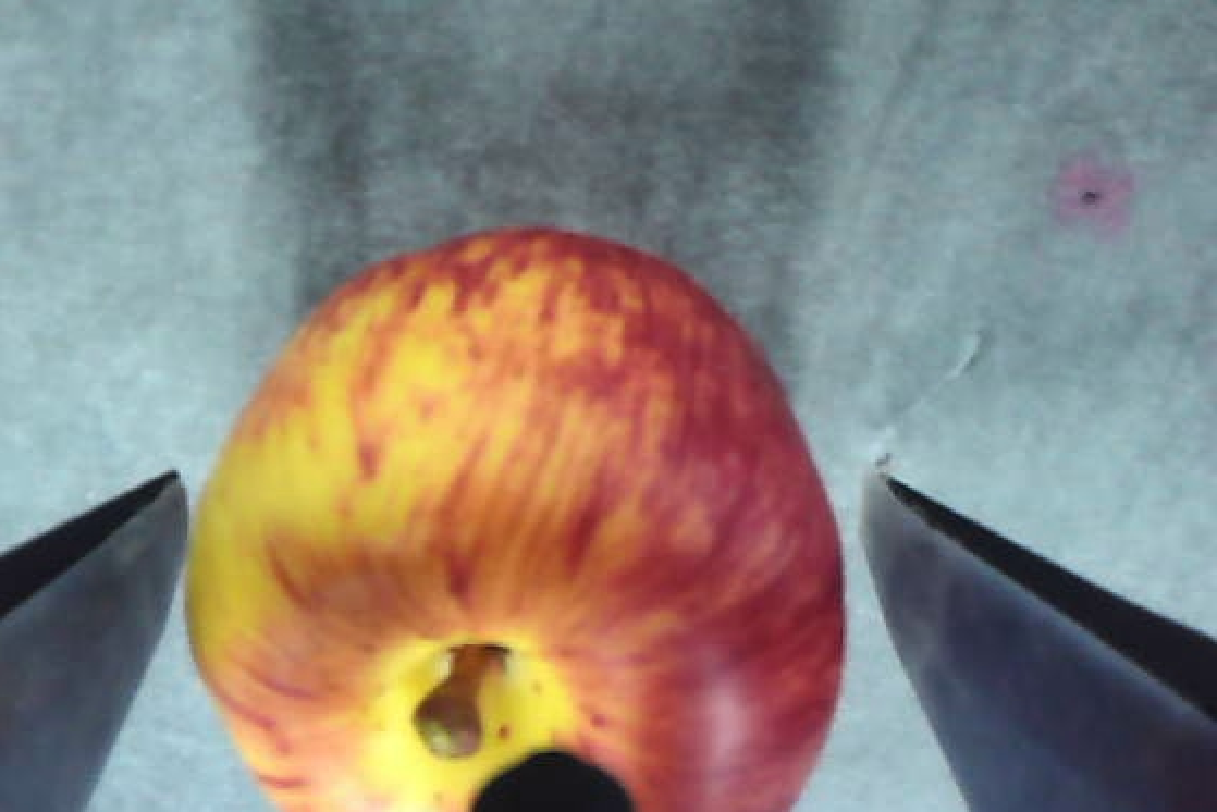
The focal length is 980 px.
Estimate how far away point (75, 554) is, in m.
0.103
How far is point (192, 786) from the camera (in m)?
0.187
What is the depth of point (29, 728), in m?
0.093
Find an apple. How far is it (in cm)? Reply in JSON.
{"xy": [512, 514], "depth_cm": 8.5}
